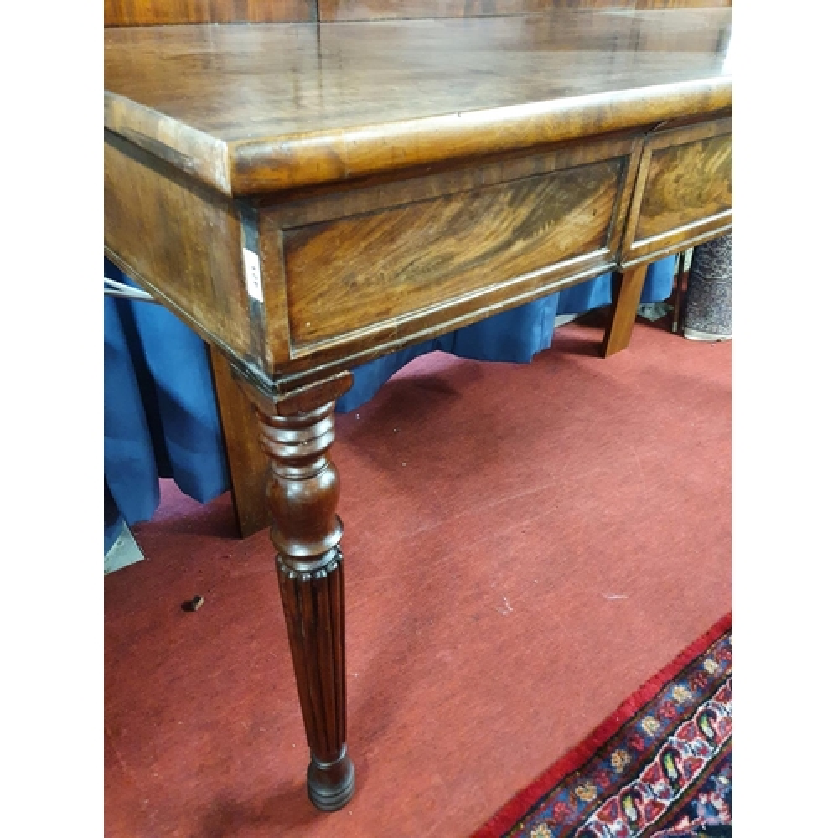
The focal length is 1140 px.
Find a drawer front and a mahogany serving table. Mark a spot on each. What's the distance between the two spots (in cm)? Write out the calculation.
Drawer front: at (450, 247), depth ≈ 177.3 cm
Mahogany serving table: at (399, 217), depth ≈ 168.4 cm
Gap across the image ≈ 8.2 cm
Depth gap = 177.3 - 168.4 = 8.9 cm
Distance = sqrt(gap across the image^2 + depth gap^2) = sqrt(8.2^2 + 8.9^2) = 12.1 cm
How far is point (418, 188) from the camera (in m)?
1.67
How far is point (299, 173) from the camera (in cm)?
150.0
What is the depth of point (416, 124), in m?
1.58
